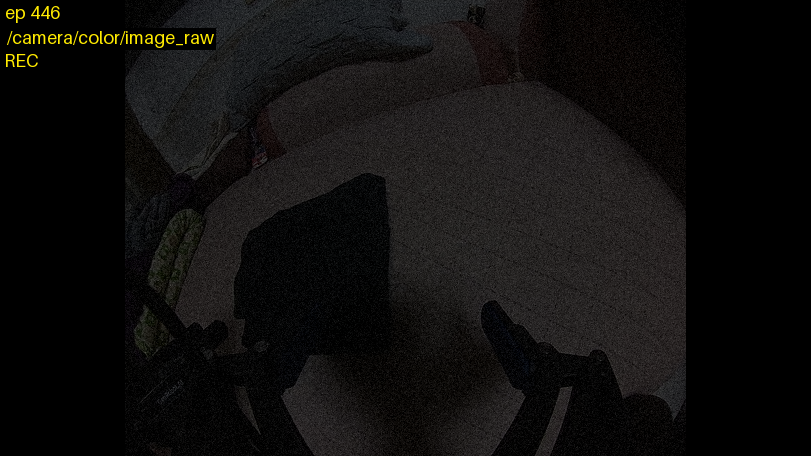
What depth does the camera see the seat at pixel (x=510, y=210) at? 8.0 inches
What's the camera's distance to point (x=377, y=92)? 18.2 inches
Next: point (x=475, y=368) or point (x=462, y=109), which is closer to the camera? Point (x=475, y=368)
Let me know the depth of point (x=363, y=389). 5.8 inches
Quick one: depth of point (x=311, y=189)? 13.8 inches
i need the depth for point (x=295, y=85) 17.7 inches
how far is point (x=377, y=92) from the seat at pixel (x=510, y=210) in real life 18.7 inches
